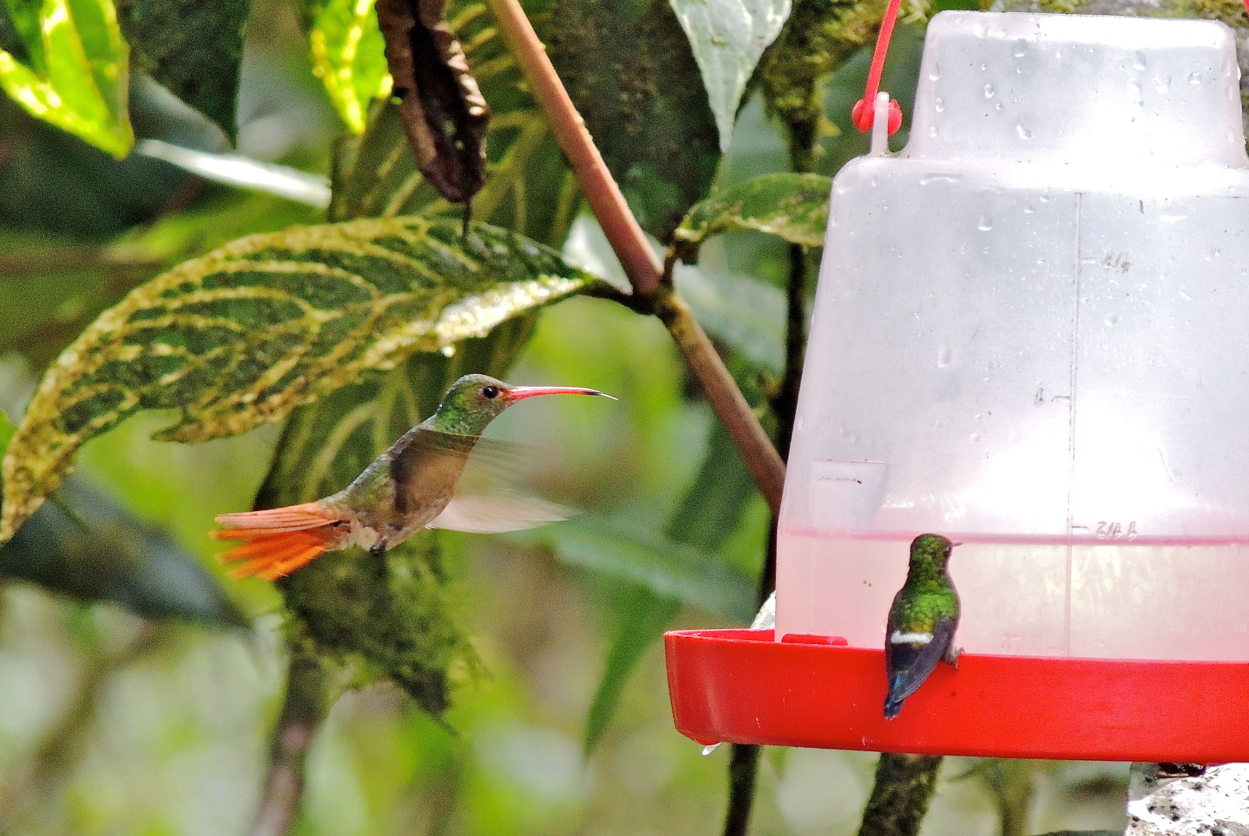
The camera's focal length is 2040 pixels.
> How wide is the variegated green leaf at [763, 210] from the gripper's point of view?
roughly 17 mm
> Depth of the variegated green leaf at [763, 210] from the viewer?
roughly 594 mm
